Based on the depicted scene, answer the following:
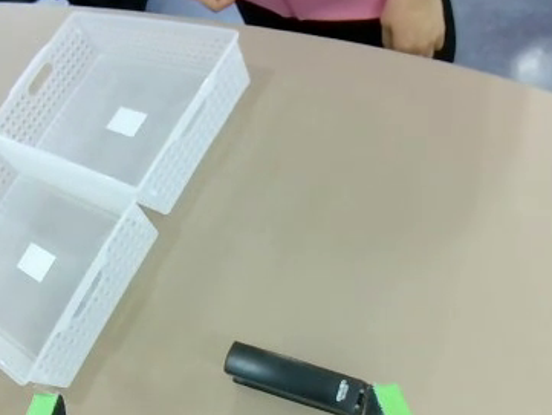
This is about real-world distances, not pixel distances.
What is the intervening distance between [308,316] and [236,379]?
0.09 m

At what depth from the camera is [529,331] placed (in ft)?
1.40

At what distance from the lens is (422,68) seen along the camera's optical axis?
0.58 meters

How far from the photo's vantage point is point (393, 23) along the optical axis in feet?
2.37

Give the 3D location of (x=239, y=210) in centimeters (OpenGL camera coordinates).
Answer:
(-3.7, -0.3, -56.5)

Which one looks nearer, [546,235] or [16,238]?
[546,235]

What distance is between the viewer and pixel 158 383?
0.50 meters

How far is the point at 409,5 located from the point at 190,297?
18.50 inches

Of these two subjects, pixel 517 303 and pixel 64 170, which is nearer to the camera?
pixel 517 303

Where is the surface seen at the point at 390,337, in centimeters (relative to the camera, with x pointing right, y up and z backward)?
(10.0, -10.9, -46.1)

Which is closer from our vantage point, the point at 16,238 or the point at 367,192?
the point at 367,192

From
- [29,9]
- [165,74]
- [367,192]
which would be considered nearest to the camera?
[367,192]

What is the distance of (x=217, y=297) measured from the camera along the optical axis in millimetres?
526

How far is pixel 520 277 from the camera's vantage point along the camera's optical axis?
0.45 meters

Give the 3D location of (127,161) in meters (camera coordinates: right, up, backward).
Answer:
(-0.175, 0.056, -0.641)

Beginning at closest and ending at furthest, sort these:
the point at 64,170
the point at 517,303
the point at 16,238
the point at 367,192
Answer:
the point at 517,303 < the point at 367,192 < the point at 64,170 < the point at 16,238

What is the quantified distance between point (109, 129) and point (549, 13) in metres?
1.64

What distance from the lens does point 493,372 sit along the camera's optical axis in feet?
1.38

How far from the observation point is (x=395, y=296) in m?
0.48

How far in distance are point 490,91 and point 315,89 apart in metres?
0.19

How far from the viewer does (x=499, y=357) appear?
0.43 meters

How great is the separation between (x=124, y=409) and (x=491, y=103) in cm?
47.7

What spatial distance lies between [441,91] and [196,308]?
1.102 ft
